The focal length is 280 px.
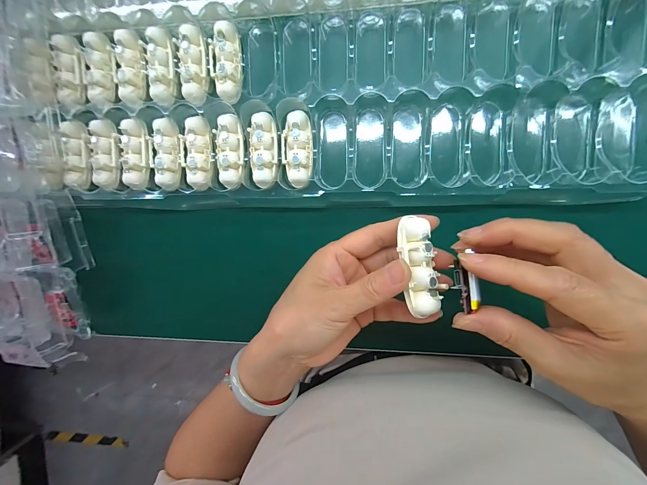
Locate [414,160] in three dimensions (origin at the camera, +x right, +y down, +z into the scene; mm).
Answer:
(77, -70, 238)

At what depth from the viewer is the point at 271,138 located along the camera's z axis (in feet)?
0.804

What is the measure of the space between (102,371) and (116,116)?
6.133 ft

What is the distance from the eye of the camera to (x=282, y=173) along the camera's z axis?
0.815ft

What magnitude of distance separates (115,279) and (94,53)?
21.2cm

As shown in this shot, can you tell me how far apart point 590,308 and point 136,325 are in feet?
1.254

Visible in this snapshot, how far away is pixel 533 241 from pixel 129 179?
315 mm

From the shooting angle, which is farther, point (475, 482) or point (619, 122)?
point (619, 122)

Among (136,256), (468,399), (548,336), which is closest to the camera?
(548,336)

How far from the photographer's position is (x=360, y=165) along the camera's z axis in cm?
24.5

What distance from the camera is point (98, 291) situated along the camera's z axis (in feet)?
0.909

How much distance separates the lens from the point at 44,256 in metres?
0.261

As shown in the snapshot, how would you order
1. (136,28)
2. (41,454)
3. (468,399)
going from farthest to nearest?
(41,454), (136,28), (468,399)

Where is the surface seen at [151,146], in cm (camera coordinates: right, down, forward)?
(-15.9, -8.9, 25.8)

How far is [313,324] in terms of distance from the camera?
0.589 feet

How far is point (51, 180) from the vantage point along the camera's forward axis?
0.263 meters

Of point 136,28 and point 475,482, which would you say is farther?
point 136,28

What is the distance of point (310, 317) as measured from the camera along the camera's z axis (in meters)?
0.180

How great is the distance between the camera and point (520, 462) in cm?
15.4

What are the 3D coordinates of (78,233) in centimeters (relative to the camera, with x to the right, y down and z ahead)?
(-22.4, -0.8, 25.4)

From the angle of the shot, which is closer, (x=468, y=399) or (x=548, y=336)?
(x=548, y=336)

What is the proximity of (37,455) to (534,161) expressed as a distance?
2.054 m

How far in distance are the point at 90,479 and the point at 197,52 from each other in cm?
200.3
